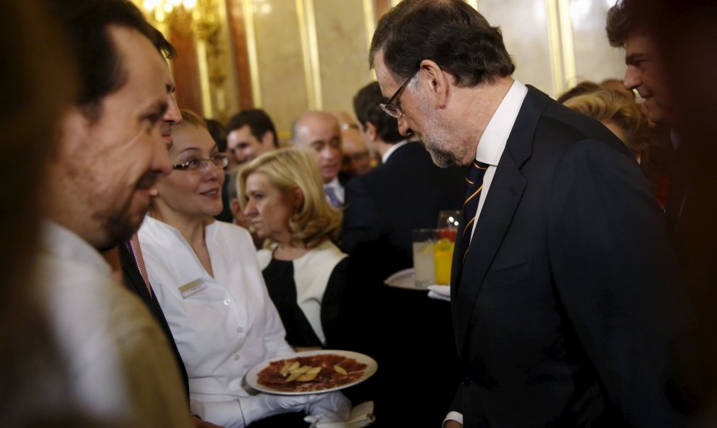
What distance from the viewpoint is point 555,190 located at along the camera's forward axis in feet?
4.72

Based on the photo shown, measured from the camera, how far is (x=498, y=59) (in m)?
1.71

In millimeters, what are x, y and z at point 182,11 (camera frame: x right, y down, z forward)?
(-2153, -2477, 8070)

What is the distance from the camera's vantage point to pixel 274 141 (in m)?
5.41

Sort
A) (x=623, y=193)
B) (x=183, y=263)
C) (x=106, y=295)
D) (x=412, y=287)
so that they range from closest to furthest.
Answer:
(x=106, y=295) → (x=623, y=193) → (x=183, y=263) → (x=412, y=287)

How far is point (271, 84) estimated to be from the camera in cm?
844

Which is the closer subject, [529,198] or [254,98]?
[529,198]

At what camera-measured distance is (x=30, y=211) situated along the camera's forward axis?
1.98 feet

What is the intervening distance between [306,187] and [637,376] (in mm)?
2080

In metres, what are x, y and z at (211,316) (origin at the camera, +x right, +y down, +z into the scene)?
(-0.48, 0.34, 2.15)

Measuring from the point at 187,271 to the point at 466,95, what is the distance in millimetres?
1087

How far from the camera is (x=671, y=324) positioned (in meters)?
1.33

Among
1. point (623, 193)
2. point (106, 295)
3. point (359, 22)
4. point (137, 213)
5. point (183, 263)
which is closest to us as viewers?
point (106, 295)

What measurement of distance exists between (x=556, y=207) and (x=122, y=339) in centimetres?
102

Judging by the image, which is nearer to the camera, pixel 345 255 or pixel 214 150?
pixel 214 150

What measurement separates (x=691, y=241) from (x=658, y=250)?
513 millimetres

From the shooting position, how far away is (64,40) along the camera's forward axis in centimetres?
71

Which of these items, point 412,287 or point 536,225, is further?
point 412,287

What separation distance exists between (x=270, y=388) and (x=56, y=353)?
1.39 meters

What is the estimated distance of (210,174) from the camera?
2.32 m

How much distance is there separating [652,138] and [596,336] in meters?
1.36

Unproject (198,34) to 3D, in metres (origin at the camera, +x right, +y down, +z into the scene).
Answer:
(-2.01, -2.26, 8.30)

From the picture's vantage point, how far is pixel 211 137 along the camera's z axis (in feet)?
7.89
